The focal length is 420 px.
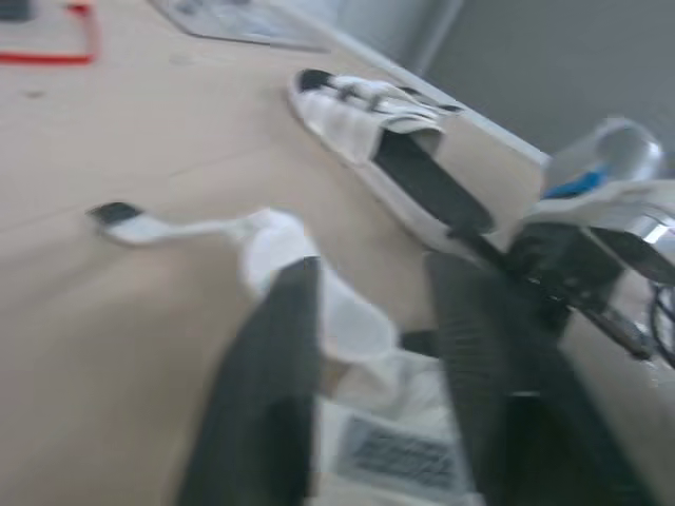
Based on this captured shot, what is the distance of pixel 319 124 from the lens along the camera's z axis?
39.9cm

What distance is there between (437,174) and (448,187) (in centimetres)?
2.1

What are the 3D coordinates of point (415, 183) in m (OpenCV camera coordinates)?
(0.065, -0.057, 0.360)

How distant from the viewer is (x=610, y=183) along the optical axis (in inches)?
8.37

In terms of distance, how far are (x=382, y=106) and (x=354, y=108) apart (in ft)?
0.082

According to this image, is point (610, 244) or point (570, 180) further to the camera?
point (570, 180)

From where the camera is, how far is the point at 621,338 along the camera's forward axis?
0.731ft

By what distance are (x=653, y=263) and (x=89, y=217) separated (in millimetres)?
282

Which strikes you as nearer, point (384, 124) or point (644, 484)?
point (644, 484)

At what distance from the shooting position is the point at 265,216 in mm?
181

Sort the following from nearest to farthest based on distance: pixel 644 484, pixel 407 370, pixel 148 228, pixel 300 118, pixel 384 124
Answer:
1. pixel 644 484
2. pixel 407 370
3. pixel 148 228
4. pixel 384 124
5. pixel 300 118

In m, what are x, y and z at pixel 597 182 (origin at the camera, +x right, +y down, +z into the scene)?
(0.145, -0.038, 0.234)

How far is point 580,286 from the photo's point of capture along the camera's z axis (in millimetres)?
216

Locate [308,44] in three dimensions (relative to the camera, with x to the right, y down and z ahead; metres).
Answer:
(-0.051, -0.331, 0.671)

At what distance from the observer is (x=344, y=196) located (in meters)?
0.368

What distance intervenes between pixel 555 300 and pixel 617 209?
59mm

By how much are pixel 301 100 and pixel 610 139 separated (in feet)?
0.875

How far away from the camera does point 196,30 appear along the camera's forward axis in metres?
0.485

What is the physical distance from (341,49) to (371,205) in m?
0.535

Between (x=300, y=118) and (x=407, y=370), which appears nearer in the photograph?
(x=407, y=370)

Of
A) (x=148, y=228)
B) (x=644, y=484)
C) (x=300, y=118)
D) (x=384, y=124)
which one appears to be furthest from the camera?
(x=300, y=118)

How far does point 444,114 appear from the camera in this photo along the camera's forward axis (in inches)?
16.32

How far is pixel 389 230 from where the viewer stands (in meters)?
0.349
